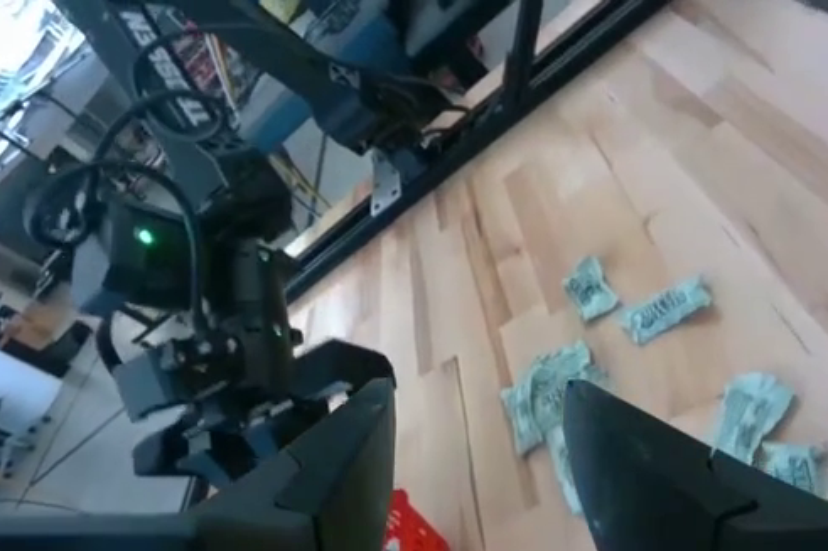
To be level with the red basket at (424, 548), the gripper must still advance 6 in.
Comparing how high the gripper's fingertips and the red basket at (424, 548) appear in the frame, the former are higher.
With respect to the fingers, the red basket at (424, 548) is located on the left.
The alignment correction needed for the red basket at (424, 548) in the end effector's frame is 1 in left and 7 in down.
